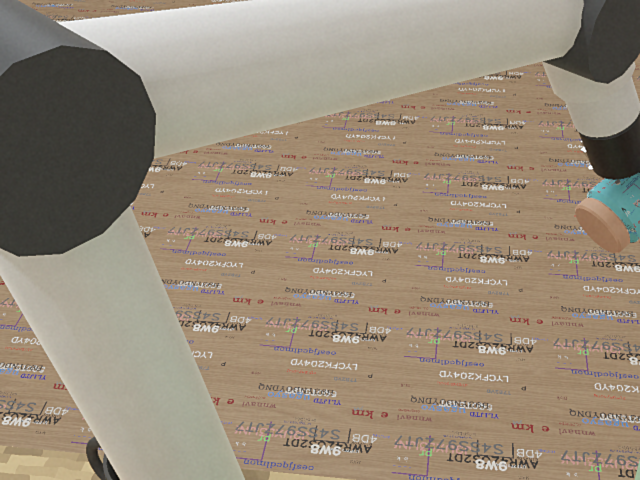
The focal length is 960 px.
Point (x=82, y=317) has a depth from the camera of 457 millimeters.
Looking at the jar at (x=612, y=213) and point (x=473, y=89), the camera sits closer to the jar at (x=612, y=213).
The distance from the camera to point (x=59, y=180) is 389 millimeters.
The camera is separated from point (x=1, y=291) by 2456 millimeters.
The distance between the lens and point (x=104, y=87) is 384 millimeters.
